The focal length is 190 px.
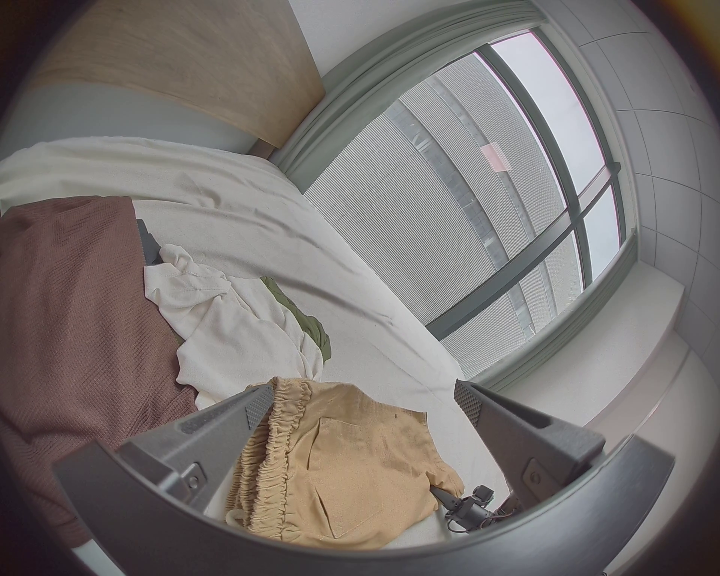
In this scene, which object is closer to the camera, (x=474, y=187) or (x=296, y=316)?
(x=296, y=316)

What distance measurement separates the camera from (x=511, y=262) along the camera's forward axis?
4.075 feet

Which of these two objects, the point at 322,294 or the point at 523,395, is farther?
the point at 523,395

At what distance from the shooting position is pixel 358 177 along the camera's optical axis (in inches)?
40.85

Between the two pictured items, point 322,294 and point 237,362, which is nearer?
point 237,362

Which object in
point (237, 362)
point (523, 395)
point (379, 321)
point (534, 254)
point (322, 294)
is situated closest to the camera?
point (237, 362)

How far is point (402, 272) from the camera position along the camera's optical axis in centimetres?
128.5

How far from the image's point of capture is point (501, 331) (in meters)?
1.36

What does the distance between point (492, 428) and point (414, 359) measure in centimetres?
68.3

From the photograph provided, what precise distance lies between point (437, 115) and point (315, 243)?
1.10m

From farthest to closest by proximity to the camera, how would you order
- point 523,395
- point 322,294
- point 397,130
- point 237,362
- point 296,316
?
point 523,395 → point 397,130 → point 322,294 → point 296,316 → point 237,362

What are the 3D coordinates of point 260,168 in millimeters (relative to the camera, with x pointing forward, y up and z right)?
(676, 501, -411)

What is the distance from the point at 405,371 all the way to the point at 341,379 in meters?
0.30

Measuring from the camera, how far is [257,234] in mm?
392

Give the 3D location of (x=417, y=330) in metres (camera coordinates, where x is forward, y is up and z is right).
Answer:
(1.020, -0.233, 0.315)

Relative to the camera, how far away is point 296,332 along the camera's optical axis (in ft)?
0.87

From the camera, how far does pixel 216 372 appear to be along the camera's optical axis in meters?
0.14

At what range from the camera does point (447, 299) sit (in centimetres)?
138.6

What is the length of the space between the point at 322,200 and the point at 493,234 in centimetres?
117.5

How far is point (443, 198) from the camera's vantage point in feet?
3.53

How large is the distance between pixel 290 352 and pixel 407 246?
111.8 centimetres

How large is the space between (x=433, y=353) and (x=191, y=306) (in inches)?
41.52

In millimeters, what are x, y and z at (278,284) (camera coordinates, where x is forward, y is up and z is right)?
(356, 7, -155)
